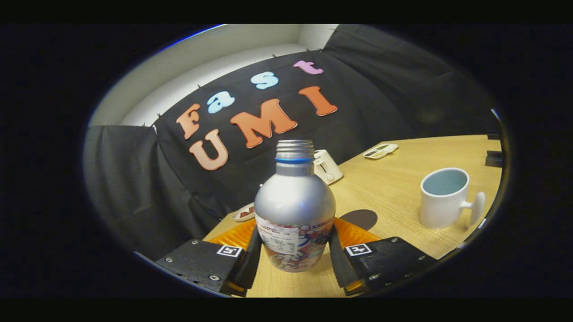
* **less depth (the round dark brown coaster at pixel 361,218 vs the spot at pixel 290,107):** round dark brown coaster at pixel 361,218
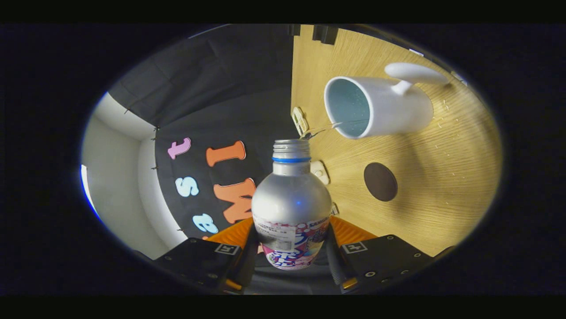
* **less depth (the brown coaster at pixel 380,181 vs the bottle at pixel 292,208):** bottle
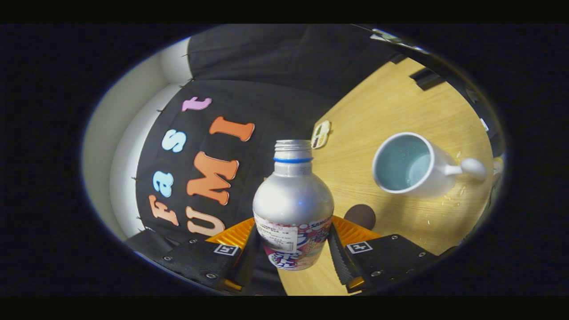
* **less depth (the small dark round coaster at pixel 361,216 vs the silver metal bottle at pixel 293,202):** silver metal bottle
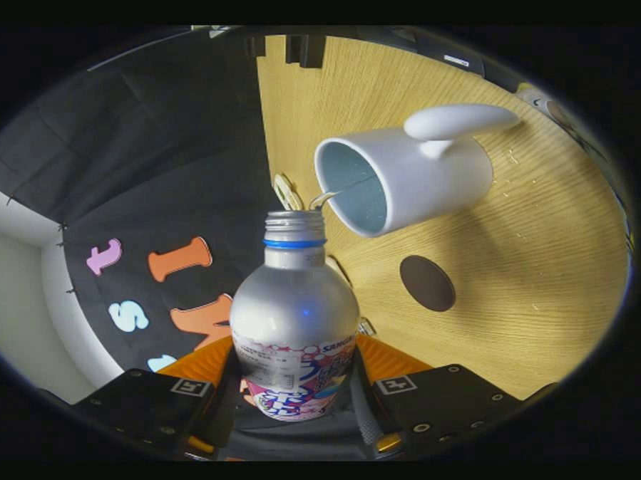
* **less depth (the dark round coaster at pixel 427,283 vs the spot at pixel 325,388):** spot at pixel 325,388
